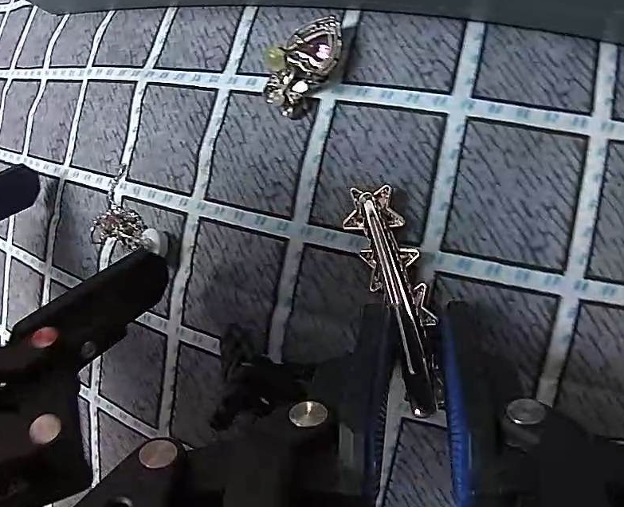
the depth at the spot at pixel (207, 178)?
16.3 cm
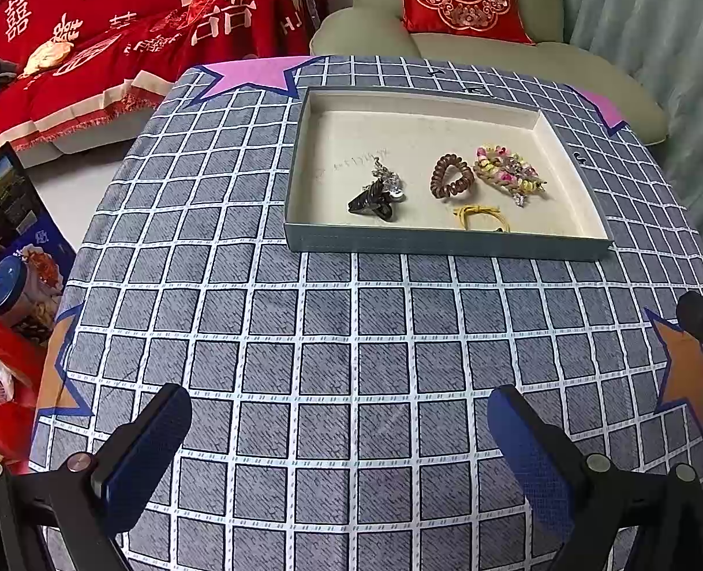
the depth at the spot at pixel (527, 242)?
26.8 cm
